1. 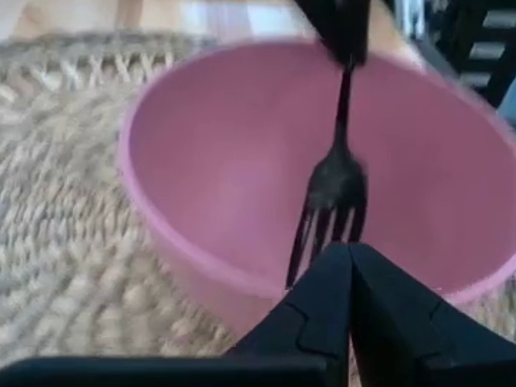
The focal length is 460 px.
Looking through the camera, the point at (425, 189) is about 213 mm away.
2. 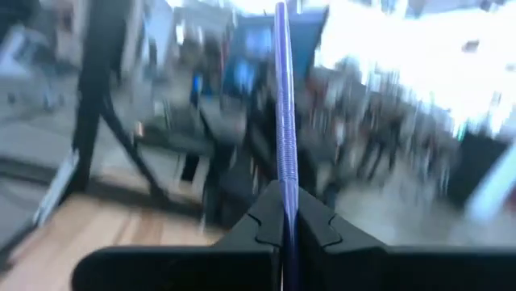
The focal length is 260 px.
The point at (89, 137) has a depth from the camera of 608 mm.
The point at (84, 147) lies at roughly 613 mm from the camera.
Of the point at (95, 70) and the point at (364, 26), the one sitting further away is the point at (364, 26).
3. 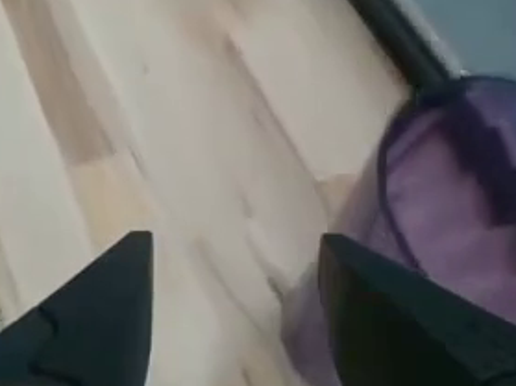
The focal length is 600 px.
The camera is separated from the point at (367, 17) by 423 mm.
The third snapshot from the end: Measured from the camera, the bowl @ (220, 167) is 235 mm away.
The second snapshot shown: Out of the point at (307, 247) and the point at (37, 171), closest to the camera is the point at (307, 247).
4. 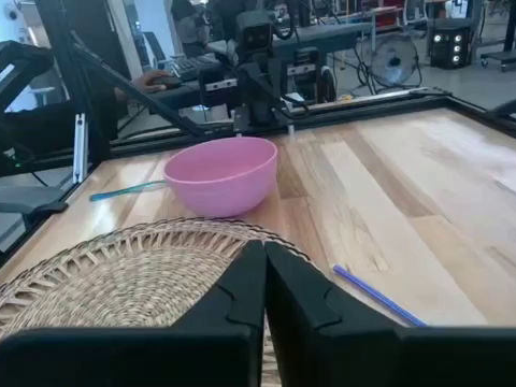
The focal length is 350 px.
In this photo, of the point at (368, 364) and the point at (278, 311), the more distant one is the point at (278, 311).
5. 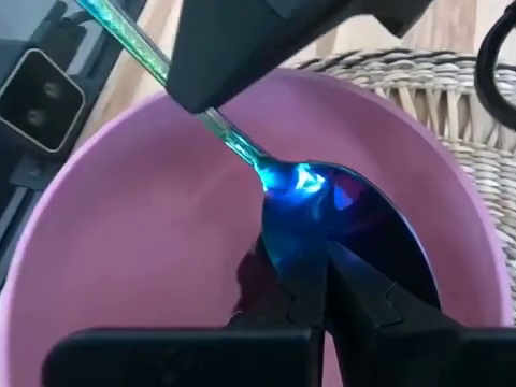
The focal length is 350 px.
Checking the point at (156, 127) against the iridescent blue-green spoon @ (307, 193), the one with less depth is the iridescent blue-green spoon @ (307, 193).
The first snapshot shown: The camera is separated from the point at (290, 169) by 245 mm.
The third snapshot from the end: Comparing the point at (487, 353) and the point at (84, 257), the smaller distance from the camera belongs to the point at (487, 353).
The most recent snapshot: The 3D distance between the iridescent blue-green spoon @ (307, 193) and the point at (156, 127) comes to 63 mm.
